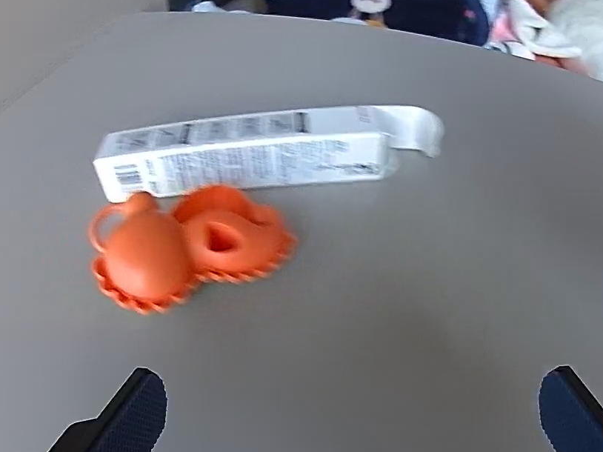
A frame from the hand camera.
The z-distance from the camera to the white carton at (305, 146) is 0.206 metres.
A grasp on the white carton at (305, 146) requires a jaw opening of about 0.037 metres.
